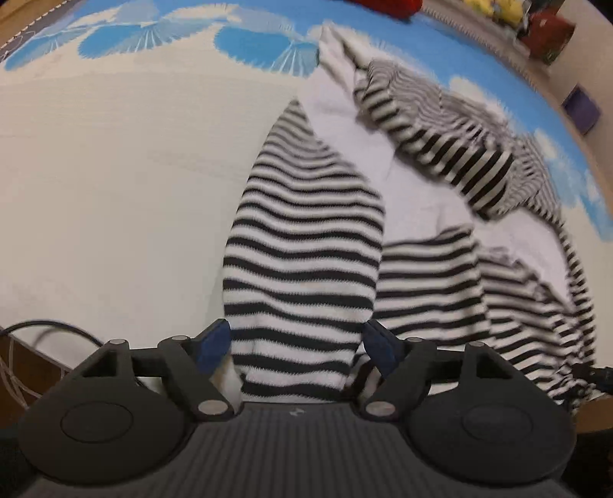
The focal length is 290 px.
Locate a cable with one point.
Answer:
[41, 322]

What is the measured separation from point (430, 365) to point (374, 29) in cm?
74.2

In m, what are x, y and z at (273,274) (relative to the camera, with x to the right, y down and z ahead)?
(-0.018, 0.011, 0.188)

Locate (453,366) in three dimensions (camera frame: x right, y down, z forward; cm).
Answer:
(5.1, 3.6, 8.1)

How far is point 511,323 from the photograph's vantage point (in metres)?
0.22

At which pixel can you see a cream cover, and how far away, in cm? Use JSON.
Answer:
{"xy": [114, 172], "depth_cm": 21.1}

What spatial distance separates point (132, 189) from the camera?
0.21 m

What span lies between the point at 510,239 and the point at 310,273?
258 mm

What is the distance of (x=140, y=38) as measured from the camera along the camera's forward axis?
1.029 feet

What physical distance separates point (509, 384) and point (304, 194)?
0.20 metres

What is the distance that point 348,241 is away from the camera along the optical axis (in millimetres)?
201

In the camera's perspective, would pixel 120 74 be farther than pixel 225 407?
Yes

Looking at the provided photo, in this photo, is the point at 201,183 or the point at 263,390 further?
the point at 201,183

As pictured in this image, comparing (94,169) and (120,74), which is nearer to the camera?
(94,169)

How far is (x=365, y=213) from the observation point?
21.6cm

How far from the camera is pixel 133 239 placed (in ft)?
0.63

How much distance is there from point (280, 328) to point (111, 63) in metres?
0.44

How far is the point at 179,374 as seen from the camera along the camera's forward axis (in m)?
0.07

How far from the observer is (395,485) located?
0.04 metres

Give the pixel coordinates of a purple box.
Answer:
(580,109)

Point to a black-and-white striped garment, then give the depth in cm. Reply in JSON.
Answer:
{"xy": [302, 238], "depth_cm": 20.4}

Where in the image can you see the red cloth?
(390, 5)
